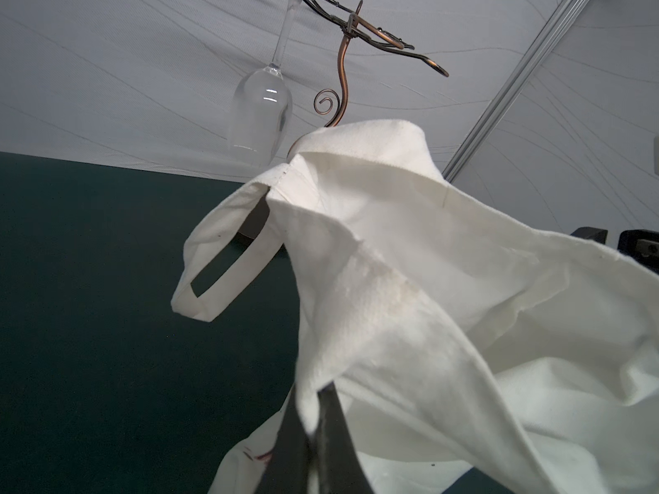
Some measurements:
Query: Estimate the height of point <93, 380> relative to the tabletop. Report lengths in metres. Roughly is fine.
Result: 0.00
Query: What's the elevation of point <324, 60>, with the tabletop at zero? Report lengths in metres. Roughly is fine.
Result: 0.25
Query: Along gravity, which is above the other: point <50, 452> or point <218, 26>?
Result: point <218, 26>
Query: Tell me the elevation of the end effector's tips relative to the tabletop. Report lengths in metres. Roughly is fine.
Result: 0.23
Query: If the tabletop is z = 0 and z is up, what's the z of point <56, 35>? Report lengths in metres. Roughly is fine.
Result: 0.17
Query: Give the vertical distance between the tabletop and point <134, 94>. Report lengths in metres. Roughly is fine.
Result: 0.12
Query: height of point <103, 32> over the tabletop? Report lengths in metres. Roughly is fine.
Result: 0.19
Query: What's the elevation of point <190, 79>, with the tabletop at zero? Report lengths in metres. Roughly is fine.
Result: 0.16
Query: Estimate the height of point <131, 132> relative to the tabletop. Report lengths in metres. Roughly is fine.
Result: 0.06
